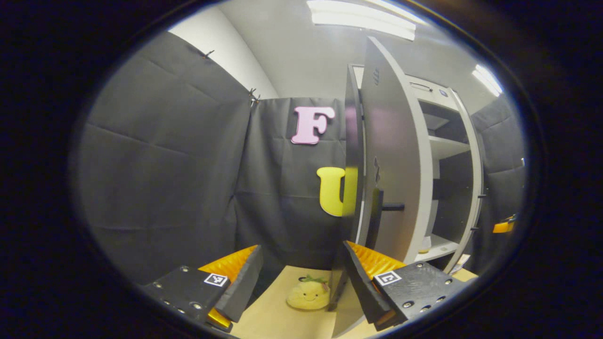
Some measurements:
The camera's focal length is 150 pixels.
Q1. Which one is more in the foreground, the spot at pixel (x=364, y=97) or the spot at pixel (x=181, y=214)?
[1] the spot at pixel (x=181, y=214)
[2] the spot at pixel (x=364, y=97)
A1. 2

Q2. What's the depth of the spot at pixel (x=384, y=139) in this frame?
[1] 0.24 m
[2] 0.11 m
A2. 1

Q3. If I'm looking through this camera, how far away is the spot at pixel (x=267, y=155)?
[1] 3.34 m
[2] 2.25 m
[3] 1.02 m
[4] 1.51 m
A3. 3

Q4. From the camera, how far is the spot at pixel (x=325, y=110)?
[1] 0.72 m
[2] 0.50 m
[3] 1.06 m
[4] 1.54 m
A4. 3

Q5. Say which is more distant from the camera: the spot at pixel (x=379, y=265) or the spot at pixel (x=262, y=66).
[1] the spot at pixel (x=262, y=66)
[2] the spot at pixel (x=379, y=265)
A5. 1

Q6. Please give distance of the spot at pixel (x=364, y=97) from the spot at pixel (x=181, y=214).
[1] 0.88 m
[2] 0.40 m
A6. 1

